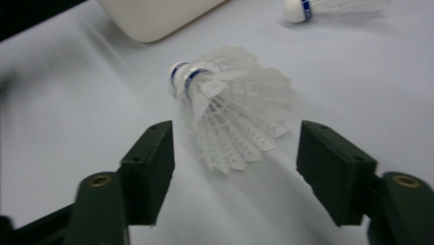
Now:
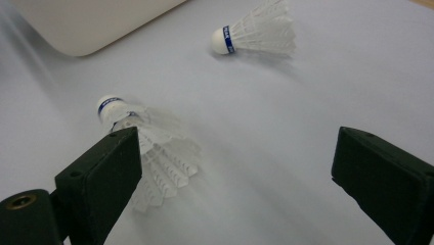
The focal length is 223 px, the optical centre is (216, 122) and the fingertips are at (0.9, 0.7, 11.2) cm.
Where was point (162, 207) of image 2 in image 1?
[245, 171]
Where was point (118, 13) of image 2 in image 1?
out of view
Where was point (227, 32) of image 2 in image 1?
out of view
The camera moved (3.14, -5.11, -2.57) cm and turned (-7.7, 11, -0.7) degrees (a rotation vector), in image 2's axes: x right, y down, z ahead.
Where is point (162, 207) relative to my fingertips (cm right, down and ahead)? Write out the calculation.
Match in image 1: (245, 171)
Lens distortion: small
With the camera's turn undone = (245, 171) rotated by (7.7, -11, 0.7) degrees = (201, 140)
Parallax in y = 140 - 207 = -67 px
Pixels from centre = 140 - 122 = 18 px
Depth = (focal length * move down - pixels from centre * move ahead) / parallax = (223 * (-5.11) - 18 * (-2.57)) / (-67) = (-1139.53 - (-46.26)) / (-67) = -1093.27 / (-67) = 16.3 cm
Right of the camera = (x - centre x) * depth / focal length = (162 - 216) * 16.3 / 223 = -3.9 cm
Down from the camera = (y - centre y) * depth / focal length = (207 - 122) * 16.3 / 223 = 6.2 cm
Offset = (right, down, depth) - fingertips = (-3.9, 6.2, 16.3) - (0.9, 0.7, 11.2) = (-4.8, 5.5, 5.1) cm
Between the fingers? no
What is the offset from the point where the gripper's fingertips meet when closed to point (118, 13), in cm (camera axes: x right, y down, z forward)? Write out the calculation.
Match in image 1: out of view, so can't triangulate
Depth by eye: about 23.1 cm
Right of the camera: about -10.3 cm
Down from the camera: about -11.4 cm
Offset = (right, down, depth) - fingertips = (-10.3, -11.4, 23.1) - (0.9, 0.7, 11.2) = (-11.2, -12.1, 11.9) cm
Between the fingers? no
